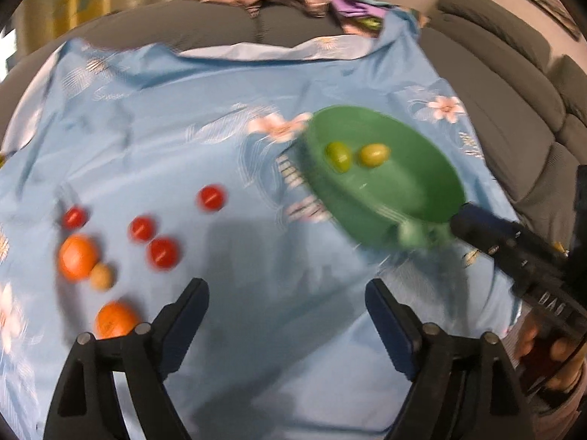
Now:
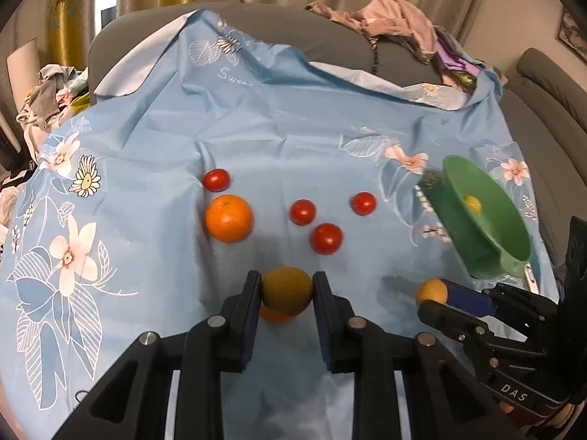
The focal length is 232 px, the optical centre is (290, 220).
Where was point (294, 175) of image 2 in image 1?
[142, 187]
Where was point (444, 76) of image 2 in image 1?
[345, 25]
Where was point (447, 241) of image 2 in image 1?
[320, 219]
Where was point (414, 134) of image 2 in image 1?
[301, 94]
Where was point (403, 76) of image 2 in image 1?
[293, 36]
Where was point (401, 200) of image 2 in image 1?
[264, 179]
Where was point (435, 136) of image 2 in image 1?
[335, 90]
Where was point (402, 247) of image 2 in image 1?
[264, 238]
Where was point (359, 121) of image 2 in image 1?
[232, 99]
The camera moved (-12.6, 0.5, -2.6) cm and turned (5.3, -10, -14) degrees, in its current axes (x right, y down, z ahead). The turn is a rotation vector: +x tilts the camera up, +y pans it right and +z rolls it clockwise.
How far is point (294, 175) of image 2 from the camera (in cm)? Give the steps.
Match in image 1: (142, 187)
Lens distortion: too large to triangulate
Depth by eye ≈ 29.1 cm
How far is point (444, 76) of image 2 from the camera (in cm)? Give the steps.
Match in image 1: (345, 25)
Lens distortion: too large to triangulate
Depth by eye ≈ 53.7 cm
